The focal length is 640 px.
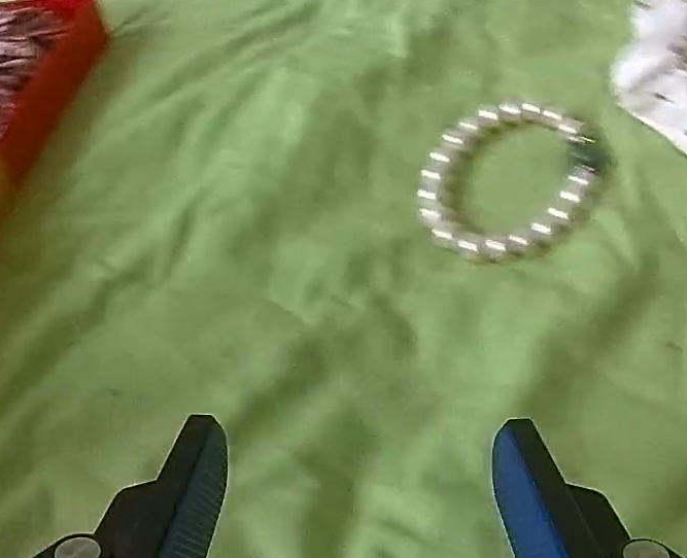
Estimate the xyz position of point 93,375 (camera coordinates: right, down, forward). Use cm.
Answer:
(-8.5, 3.3, 20.2)

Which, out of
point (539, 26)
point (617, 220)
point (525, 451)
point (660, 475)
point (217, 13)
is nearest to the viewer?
point (525, 451)

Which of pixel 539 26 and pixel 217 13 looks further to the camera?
pixel 217 13

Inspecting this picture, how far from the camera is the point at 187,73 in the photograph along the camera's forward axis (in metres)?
0.275

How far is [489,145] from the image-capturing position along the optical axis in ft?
0.768

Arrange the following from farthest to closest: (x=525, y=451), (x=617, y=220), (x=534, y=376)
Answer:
(x=617, y=220), (x=534, y=376), (x=525, y=451)

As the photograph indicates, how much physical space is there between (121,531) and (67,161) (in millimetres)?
215

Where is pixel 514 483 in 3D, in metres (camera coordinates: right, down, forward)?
(0.029, 0.035, 0.102)

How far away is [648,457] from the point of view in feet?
0.527

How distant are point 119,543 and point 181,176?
0.183 m

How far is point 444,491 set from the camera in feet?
0.546

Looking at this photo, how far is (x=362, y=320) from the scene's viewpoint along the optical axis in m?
0.203

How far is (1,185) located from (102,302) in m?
0.080

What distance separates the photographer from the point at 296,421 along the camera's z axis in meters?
0.185

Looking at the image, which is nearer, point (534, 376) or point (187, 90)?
point (534, 376)

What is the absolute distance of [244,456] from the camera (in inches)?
7.08

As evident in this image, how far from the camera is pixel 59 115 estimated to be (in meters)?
0.275

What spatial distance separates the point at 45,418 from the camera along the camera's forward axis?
194 millimetres

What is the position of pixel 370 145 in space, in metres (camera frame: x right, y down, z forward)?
(0.010, -0.051, 0.239)

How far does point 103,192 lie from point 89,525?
0.440 ft

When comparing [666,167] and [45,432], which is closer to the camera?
[45,432]

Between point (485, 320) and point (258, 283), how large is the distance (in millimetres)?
77

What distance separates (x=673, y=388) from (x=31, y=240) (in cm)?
24.2
